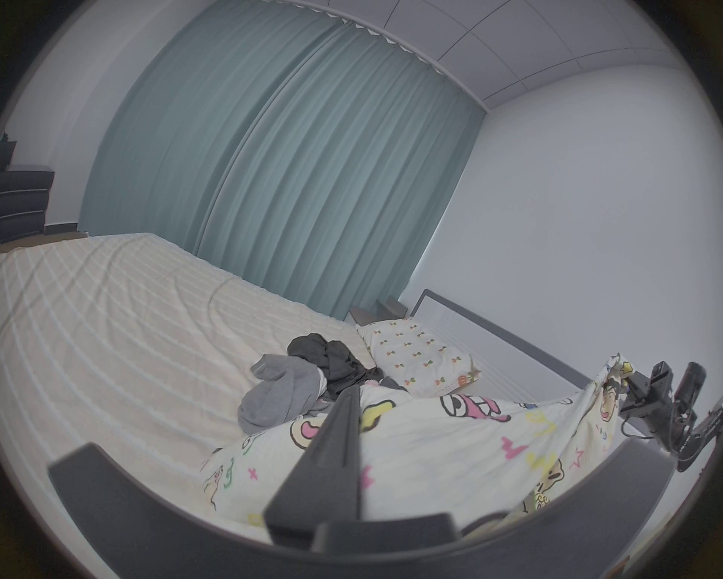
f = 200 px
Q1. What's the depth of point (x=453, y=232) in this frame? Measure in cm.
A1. 137.3 cm

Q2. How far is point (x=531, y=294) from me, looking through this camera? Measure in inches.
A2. 26.3 in

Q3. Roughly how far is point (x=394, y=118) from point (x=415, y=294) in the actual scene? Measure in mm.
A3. 1487 mm

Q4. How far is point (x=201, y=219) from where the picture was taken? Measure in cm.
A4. 115.4 cm

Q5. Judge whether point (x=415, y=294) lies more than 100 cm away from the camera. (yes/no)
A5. yes

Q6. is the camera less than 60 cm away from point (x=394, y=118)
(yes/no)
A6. no

